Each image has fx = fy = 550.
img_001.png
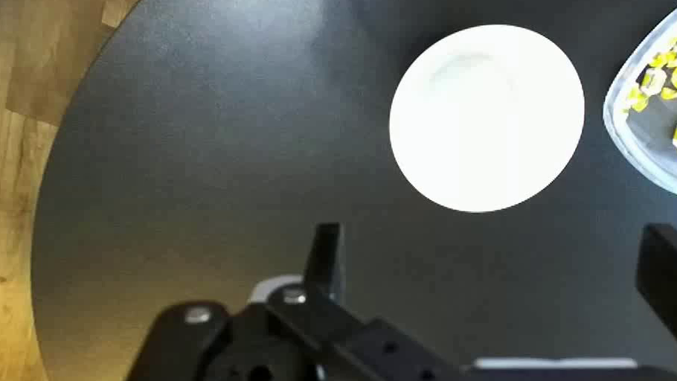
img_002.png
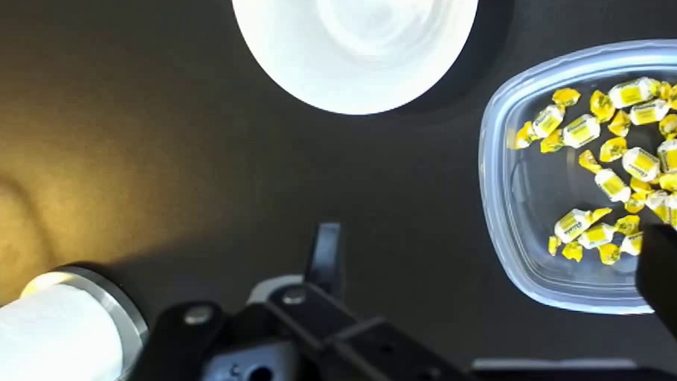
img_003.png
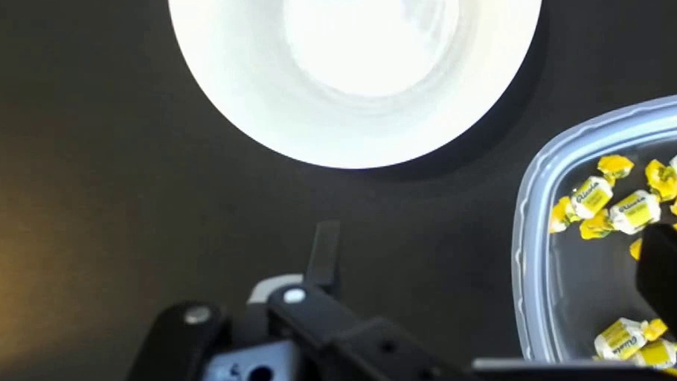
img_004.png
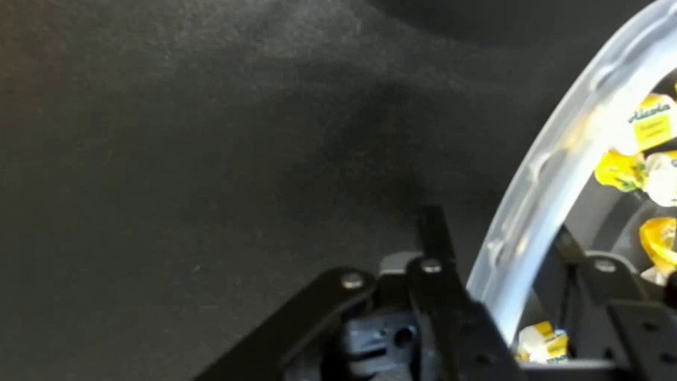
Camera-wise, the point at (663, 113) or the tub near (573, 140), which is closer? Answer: The tub near (573, 140).
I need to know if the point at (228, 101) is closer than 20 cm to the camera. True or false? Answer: True.
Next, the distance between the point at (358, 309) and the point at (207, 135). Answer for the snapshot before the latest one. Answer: ~13.8 cm.
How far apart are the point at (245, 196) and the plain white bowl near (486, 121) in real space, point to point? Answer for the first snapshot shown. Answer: ~24.4 cm.
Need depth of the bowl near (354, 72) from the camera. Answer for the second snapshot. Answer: ~40.1 cm.
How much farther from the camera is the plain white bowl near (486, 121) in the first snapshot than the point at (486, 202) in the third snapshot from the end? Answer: 13.9 cm.
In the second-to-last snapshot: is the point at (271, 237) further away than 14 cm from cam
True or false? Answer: True.
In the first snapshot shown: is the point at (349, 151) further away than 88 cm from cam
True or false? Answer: False.
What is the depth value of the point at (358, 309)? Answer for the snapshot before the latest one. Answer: ~32.5 cm.
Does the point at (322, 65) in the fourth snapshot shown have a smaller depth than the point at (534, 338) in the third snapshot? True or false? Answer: True.
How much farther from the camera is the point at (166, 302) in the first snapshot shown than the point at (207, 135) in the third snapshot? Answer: 25.6 cm.
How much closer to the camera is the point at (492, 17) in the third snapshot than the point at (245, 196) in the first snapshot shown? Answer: 29.3 cm.
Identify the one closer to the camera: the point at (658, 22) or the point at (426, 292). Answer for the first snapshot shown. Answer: The point at (658, 22).
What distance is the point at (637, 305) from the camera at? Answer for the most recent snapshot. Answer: ~9.9 cm.
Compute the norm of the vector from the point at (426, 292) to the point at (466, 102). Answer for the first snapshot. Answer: ~21.5 cm.
